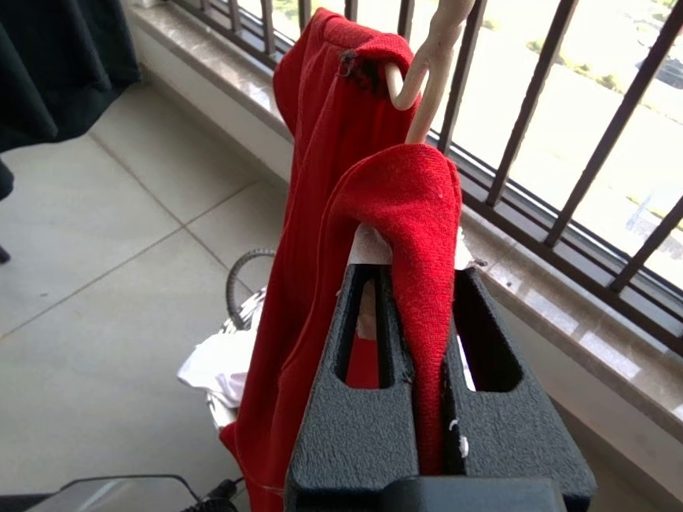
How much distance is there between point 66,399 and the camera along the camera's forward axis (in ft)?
3.522

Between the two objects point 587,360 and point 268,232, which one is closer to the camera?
point 587,360

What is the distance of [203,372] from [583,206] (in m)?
0.671

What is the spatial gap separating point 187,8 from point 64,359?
3.206 feet

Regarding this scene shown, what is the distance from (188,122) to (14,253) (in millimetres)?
615

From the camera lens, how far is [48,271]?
49.90 inches

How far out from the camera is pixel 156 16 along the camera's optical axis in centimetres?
144.8

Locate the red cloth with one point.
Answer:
(400, 203)

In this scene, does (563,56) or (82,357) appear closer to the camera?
(563,56)

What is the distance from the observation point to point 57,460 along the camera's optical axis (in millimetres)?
991

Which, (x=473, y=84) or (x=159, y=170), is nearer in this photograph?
(x=473, y=84)

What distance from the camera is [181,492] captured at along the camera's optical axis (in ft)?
2.309

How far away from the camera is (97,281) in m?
1.254

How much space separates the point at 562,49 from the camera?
0.736 m

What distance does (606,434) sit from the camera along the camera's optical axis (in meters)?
0.885

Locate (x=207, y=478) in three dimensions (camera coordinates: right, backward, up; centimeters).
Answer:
(-25.7, -99.2, -43.1)

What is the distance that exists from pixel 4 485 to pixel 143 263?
1.766 feet

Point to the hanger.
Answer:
(439, 54)

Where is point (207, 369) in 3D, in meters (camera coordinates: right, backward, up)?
(-0.190, -0.729, -0.161)
